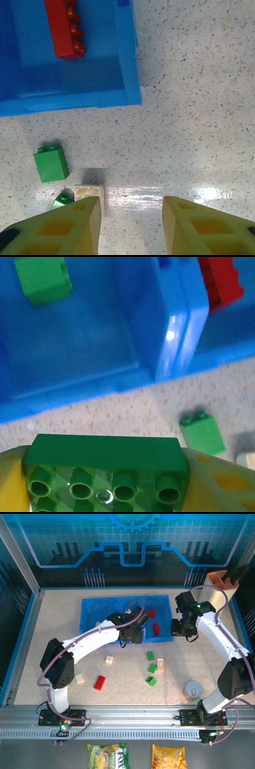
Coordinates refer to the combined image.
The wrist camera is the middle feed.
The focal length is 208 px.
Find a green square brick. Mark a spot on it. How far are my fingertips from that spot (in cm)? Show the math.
Where the fingertips would meet: at (104, 460), depth ≈ 9.3 cm
Green square brick: at (42, 278), depth ≈ 18.2 cm
Forward = object depth - fingertip depth = 18.2 - 9.3 = 8.9 cm
Right of the fingertips ≈ -5.4 cm
Down from the fingertips ≈ -12.8 cm
Total distance = sqrt(forward^2 + right^2 + down^2) = sqrt(8.9^2 + (-5.4)^2 + (-12.8)^2) = 16.5 cm
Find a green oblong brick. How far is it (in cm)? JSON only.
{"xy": [104, 453], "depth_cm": 8.2}
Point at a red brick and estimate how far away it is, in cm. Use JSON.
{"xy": [219, 281], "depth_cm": 18.1}
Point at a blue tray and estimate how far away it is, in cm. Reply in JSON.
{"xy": [181, 336], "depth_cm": 11.9}
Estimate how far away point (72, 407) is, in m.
0.218
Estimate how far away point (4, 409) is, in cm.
16.1
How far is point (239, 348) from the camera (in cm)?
16.1
